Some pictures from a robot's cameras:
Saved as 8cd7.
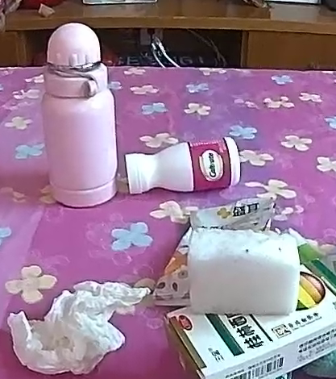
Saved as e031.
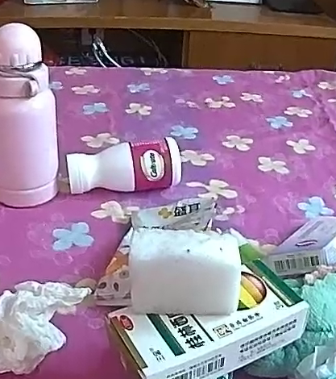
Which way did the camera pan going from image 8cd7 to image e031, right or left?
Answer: right
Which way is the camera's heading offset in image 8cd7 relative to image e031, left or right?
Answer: left
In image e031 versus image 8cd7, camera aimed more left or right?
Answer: right
